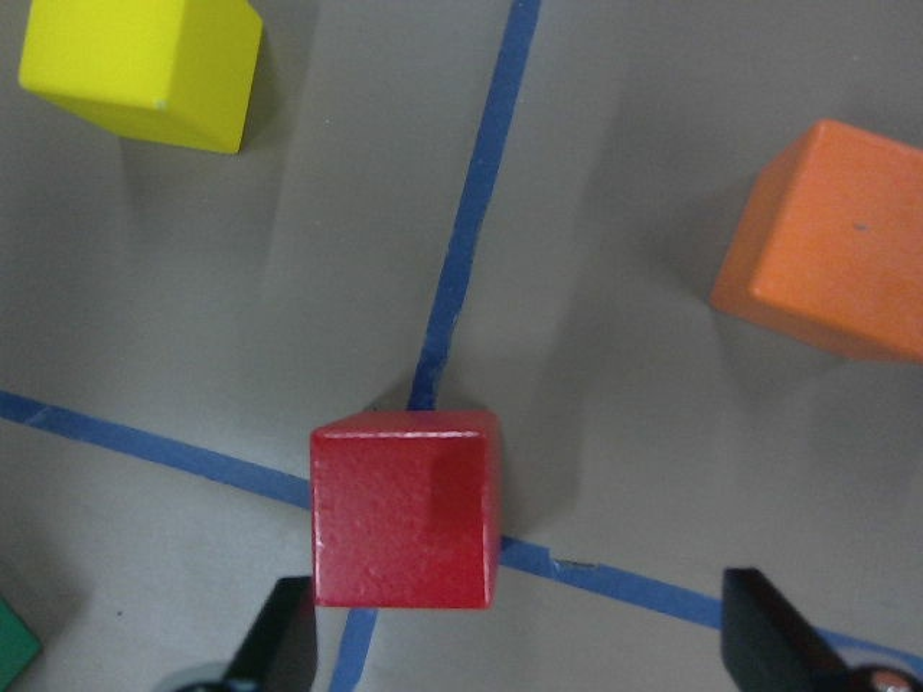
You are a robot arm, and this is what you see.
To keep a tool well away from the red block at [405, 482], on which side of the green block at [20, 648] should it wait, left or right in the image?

Left.

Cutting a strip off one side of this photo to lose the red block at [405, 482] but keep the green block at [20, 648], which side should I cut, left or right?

Right.

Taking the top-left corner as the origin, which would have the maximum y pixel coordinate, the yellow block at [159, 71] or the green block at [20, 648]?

The green block.

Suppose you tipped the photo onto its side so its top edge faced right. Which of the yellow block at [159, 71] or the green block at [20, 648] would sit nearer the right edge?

The yellow block.

